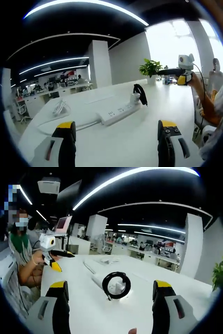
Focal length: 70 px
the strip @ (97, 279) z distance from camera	353 millimeters.
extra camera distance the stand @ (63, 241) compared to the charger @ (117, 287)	672 millimeters.
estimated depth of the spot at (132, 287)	347 millimeters.
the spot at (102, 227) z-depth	4912 millimeters.
